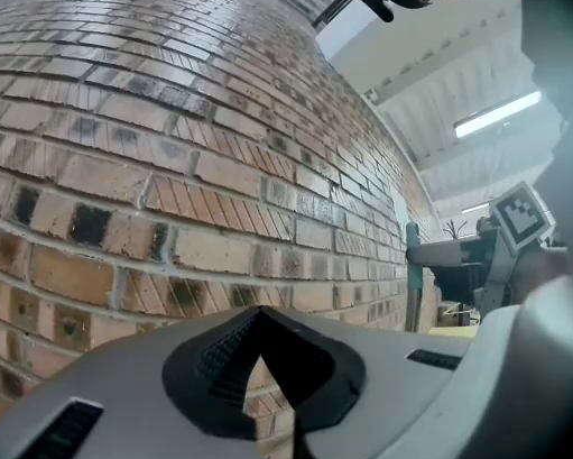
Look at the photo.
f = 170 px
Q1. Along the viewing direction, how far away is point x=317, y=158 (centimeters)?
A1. 41.8 cm

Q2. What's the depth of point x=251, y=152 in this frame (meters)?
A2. 0.286 m

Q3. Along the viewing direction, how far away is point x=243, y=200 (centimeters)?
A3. 25.7 cm

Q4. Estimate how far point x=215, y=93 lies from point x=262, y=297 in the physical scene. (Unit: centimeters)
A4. 38.7 cm

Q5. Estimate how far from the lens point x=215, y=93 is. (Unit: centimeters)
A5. 25.7 cm

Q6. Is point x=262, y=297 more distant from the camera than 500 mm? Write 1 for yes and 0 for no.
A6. 0

